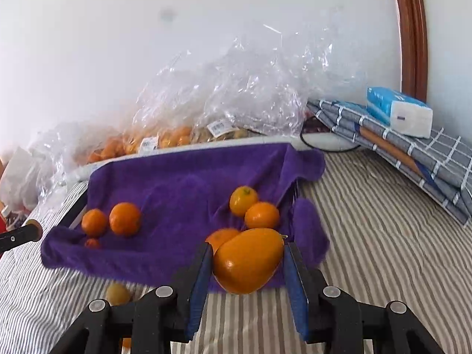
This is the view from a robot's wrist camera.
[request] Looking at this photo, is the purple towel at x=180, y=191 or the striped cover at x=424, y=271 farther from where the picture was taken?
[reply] purple towel
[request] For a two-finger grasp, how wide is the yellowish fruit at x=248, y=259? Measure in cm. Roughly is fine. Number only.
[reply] 4
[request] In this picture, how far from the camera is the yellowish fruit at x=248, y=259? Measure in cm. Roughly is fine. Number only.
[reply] 11
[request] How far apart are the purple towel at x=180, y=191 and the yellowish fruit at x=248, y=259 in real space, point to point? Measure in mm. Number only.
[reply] 229
